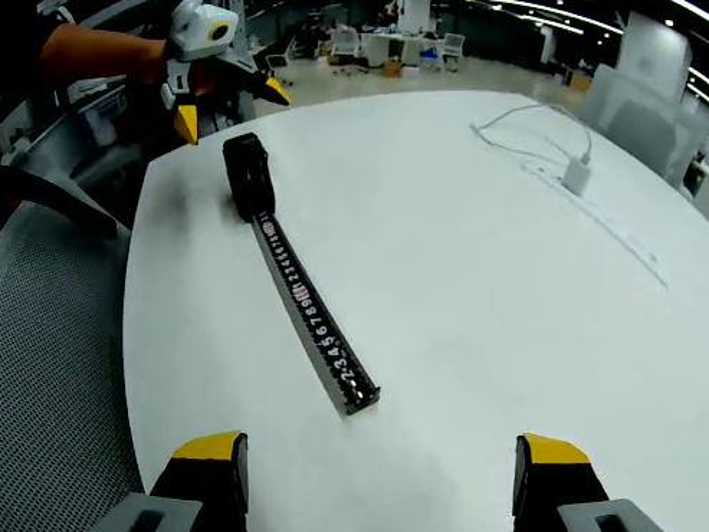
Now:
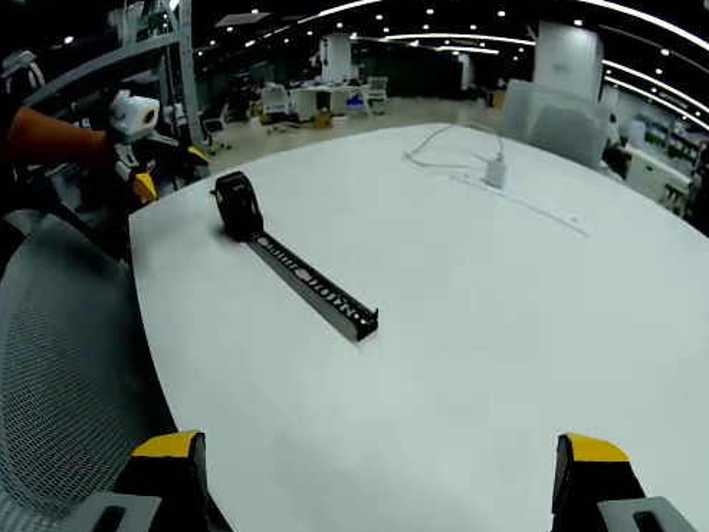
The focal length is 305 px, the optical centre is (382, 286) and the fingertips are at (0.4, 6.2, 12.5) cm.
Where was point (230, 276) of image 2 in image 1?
[224, 266]
